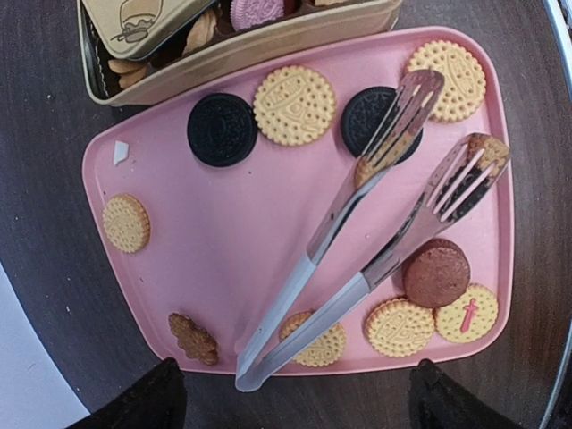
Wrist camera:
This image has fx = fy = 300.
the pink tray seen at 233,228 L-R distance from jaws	left 4.4 cm
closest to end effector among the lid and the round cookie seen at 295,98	the round cookie
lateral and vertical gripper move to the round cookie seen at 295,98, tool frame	left 0.1 cm; up 8.5 cm
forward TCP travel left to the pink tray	12.1 cm
